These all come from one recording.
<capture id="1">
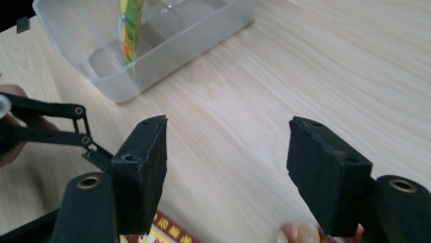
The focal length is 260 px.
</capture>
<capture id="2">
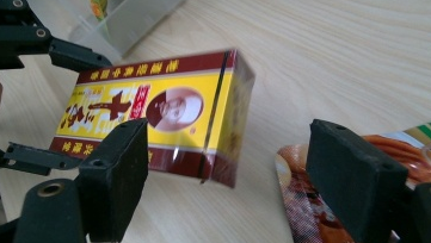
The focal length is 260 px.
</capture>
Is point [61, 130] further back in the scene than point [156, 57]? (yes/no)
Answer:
No.
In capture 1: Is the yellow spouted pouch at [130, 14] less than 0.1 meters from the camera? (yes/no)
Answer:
No.
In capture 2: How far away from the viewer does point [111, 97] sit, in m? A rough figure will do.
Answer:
About 0.14 meters.
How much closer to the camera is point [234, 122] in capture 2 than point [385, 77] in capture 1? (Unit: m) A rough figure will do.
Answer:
0.15 meters.
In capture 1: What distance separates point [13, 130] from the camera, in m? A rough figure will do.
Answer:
About 0.16 meters.
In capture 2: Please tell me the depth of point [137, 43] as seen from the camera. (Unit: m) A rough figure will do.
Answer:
About 0.29 meters.
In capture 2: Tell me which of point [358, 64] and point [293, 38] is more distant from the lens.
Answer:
Point [293, 38].
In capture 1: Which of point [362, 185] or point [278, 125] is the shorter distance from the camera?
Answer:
Point [362, 185].
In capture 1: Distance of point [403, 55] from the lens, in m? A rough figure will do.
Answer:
About 0.28 meters.
